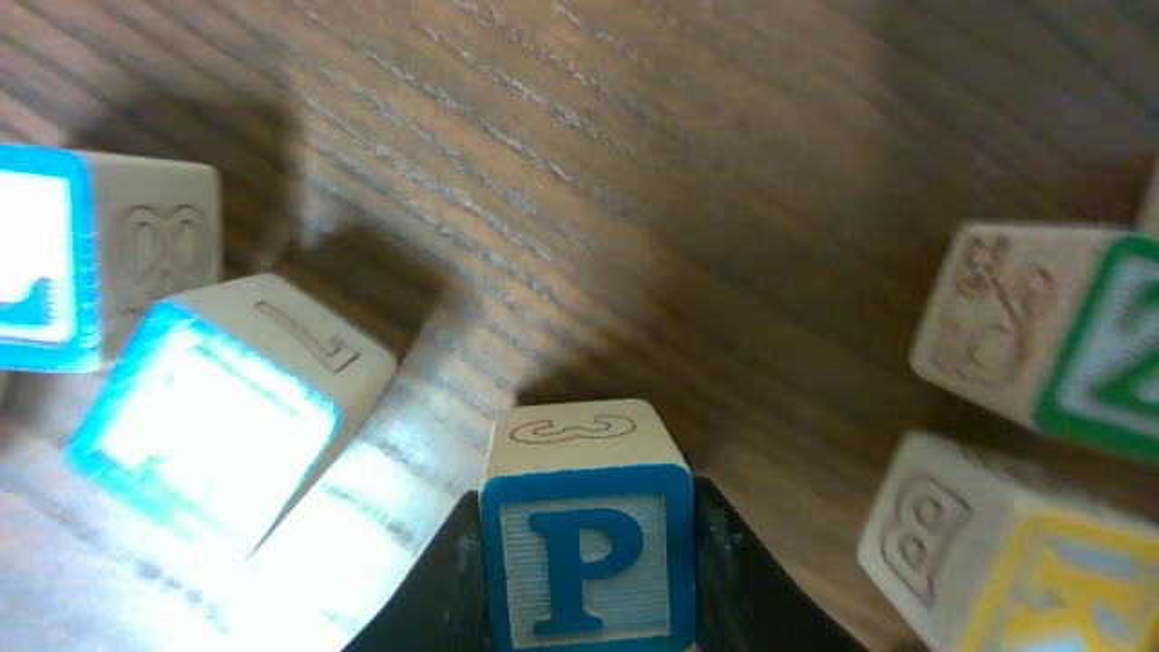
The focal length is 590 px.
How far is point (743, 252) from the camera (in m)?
0.109
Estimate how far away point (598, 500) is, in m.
0.077
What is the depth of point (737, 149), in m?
0.104
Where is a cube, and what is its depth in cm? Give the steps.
Position in the image: (247, 381)
Edge pixels: (157, 521), (302, 293)
Span in the image = sqrt((302 - 157)^2 + (521 - 293)^2) = 270 px
Physical span: about 4.1 cm
Distance from the camera = focal length * physical span / span in the image = 590 * 4.1 / 270 = 9.0 cm
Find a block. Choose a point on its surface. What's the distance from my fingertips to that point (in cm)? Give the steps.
Where the fingertips would meet: pixel (572, 539), depth: about 9.5 cm
Block: pixel (585, 498), depth: about 7.7 cm
Forward = object depth - fingertip depth = 7.7 - 9.5 = -1.8 cm
Right of the fingertips: about 0.2 cm
Down from the fingertips: about -1.2 cm
Distance = sqrt(forward^2 + right^2 + down^2) = sqrt((-1.8)^2 + 0.2^2 + (-1.2)^2) = 2.2 cm
